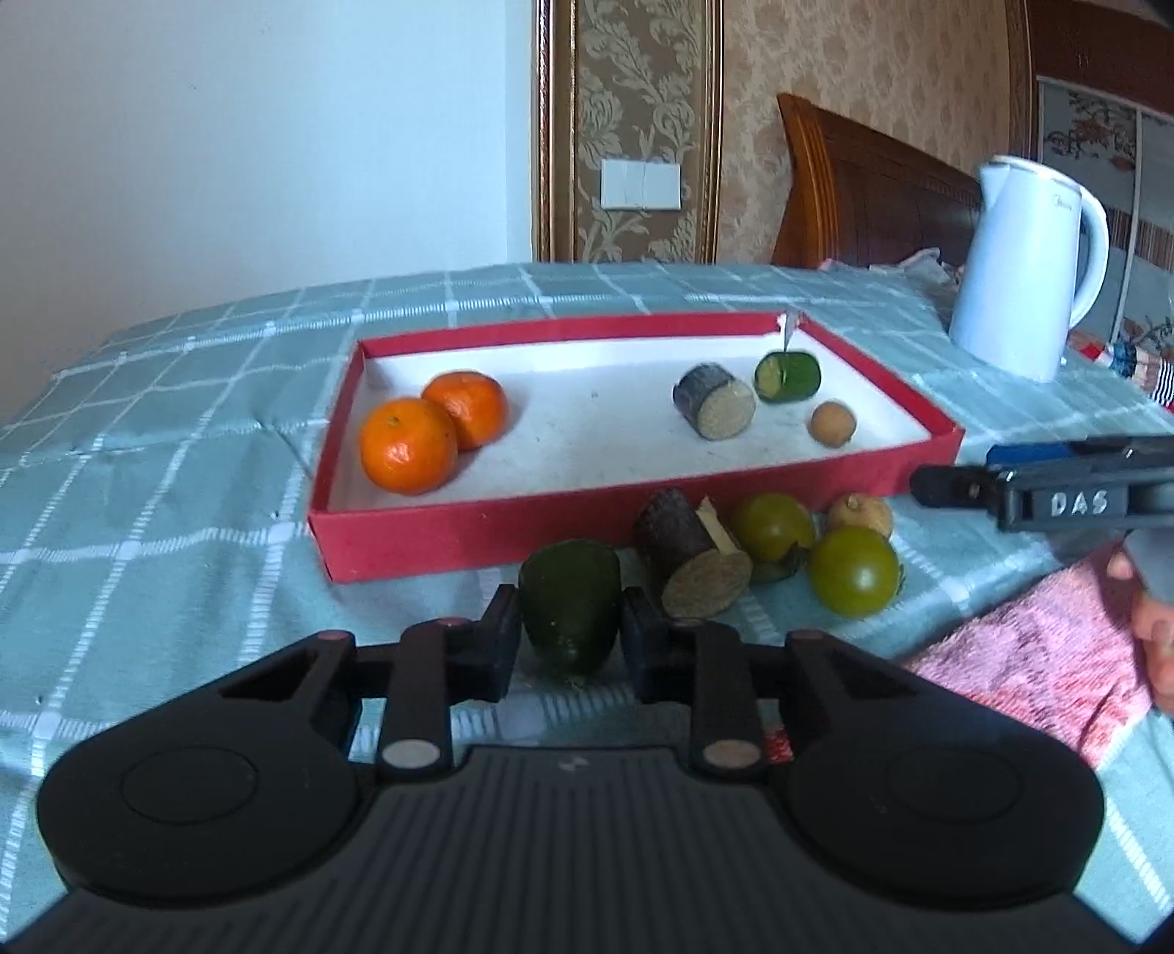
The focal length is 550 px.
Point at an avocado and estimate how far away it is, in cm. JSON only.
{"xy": [569, 584], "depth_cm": 13.5}
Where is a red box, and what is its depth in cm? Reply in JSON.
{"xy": [596, 435], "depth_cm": 28.6}
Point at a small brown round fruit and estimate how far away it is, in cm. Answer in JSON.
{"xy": [833, 425], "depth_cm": 27.4}
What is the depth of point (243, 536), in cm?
21.1
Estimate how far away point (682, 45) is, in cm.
77.3
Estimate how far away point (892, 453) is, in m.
0.224
